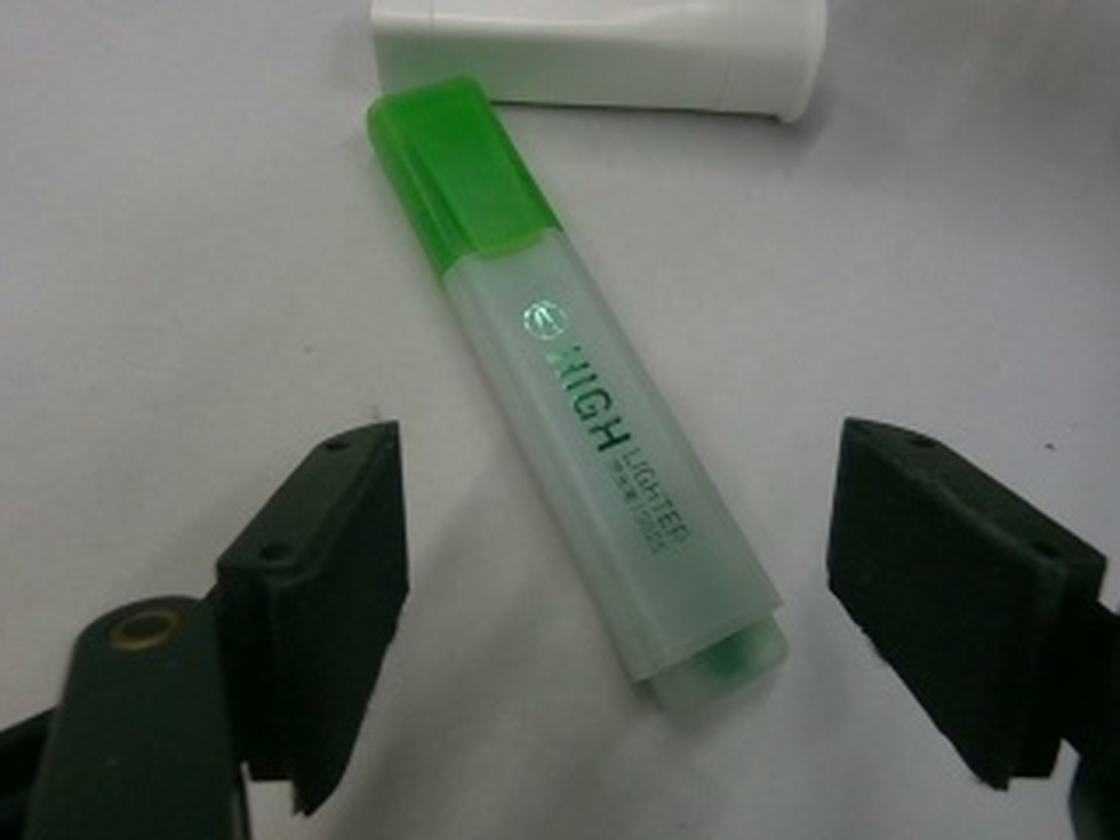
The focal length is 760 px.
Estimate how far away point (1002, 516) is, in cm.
7.4
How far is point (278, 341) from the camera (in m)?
0.137
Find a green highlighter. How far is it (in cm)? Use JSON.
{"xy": [687, 596], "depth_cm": 11.1}
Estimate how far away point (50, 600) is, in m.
0.115
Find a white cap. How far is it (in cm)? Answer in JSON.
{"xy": [628, 54], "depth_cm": 15.0}
